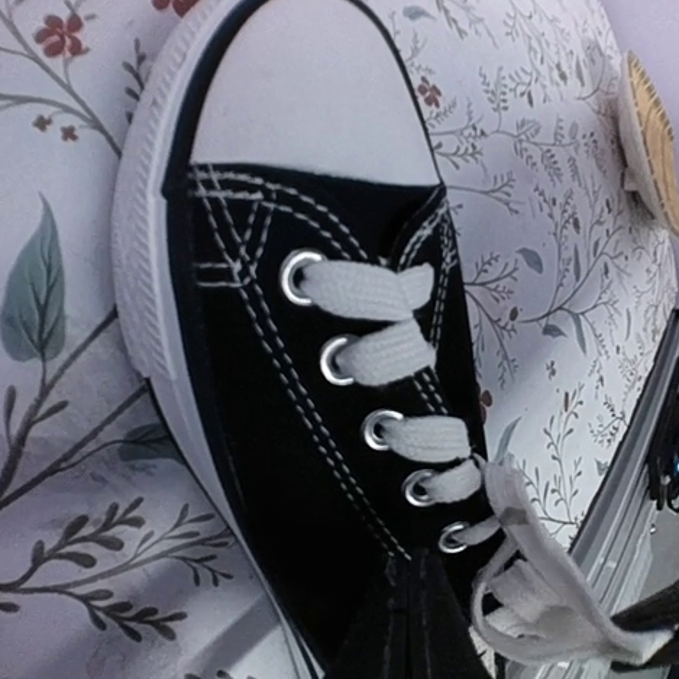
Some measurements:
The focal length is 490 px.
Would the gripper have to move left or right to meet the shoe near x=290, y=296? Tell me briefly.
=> Measured against the claw, the shoe near x=290, y=296 lies left.
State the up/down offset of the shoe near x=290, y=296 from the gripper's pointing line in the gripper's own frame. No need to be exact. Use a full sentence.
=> From the hand camera's perspective, the shoe near x=290, y=296 is offset from the gripper centerline by 6 centimeters up.
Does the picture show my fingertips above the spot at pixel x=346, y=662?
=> Yes.
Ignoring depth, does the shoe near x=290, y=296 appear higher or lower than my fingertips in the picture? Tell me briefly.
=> In the picture, the shoe near x=290, y=296 appears higher than the fingertips.
